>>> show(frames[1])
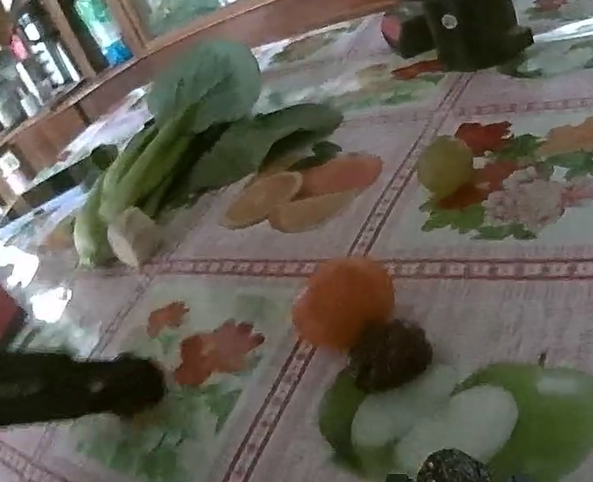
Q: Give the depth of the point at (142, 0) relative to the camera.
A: roughly 1.415 m
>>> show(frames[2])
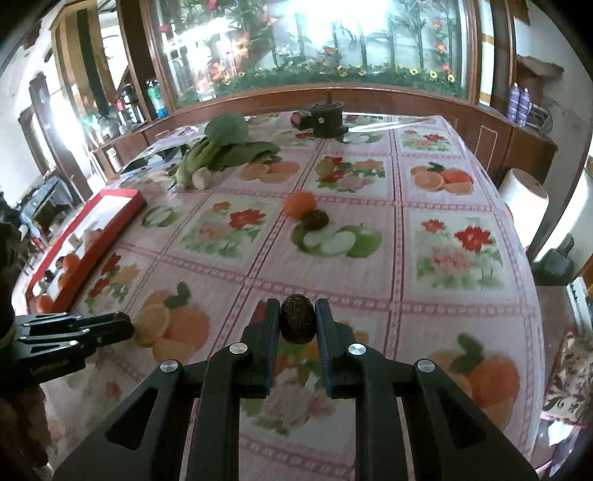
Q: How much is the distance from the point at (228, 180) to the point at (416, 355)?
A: roughly 0.306 m
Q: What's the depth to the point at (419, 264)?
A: roughly 0.169 m
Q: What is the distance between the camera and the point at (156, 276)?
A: roughly 0.207 m
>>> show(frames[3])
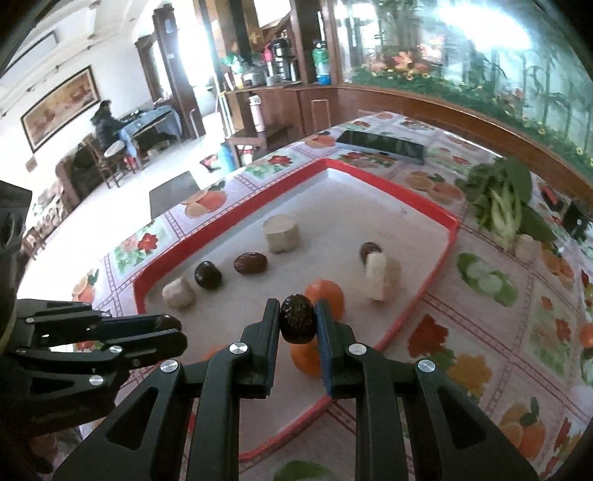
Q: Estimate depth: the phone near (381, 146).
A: roughly 0.352 m
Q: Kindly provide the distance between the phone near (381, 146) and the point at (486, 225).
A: roughly 0.222 m
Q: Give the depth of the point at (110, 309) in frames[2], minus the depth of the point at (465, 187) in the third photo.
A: -0.072 m
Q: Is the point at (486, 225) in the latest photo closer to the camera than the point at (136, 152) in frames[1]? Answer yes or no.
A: yes
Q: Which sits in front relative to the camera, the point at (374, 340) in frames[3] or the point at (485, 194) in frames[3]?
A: the point at (374, 340) in frames[3]
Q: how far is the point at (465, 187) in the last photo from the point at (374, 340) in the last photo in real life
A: roughly 0.266 m
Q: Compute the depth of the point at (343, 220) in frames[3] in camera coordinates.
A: roughly 0.248 m
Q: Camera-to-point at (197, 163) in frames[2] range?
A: roughly 0.310 m
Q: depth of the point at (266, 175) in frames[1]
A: roughly 0.307 m
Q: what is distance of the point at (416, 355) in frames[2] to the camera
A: roughly 0.123 m
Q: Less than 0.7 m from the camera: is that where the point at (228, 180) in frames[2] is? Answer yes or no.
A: yes
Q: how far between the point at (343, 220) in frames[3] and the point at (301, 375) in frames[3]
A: roughly 0.166 m
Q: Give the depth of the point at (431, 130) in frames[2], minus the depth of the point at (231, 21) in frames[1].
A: -0.946 m
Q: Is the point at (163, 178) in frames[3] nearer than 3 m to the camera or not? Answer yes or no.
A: yes
